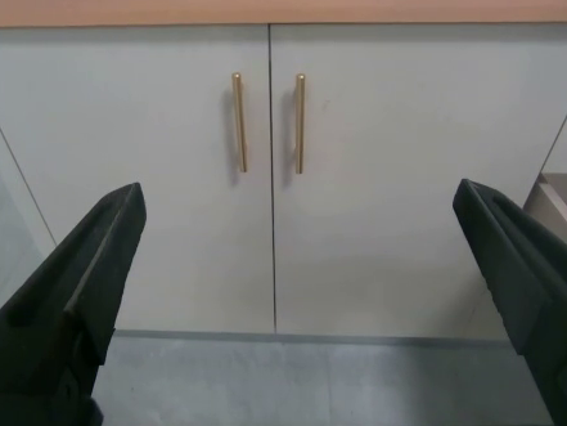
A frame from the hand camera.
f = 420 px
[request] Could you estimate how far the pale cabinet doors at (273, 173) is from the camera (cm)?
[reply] 64.8 centimeters from the camera.
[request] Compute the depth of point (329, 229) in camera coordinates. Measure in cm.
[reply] 72.5 centimeters, roughly.
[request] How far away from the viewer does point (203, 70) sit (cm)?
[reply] That's 53.9 centimeters.
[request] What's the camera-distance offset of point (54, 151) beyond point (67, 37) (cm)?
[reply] Point (54, 151) is 11.2 centimeters farther back.
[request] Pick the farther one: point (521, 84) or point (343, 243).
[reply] Looks like point (343, 243).
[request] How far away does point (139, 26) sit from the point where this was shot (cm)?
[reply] The depth is 50.3 centimeters.
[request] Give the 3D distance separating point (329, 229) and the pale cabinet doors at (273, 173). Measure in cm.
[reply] Somewhere around 15.2 centimeters.
